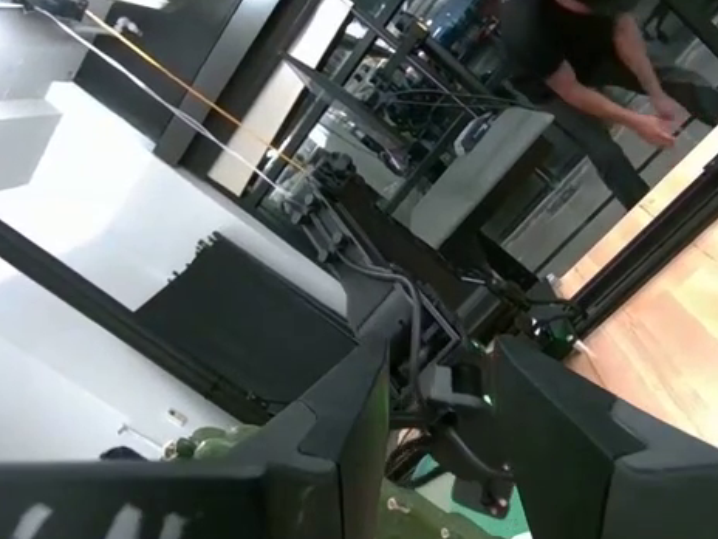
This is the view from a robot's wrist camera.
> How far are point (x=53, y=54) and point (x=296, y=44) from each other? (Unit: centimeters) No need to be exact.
approximately 166cm
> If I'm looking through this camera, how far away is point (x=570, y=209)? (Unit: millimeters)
approximately 3269mm
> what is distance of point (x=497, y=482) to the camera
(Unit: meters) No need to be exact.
approximately 0.40m
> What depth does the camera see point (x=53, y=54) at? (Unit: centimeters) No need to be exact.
approximately 360cm
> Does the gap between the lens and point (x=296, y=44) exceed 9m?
no
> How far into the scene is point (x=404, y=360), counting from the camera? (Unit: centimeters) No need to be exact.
approximately 42cm
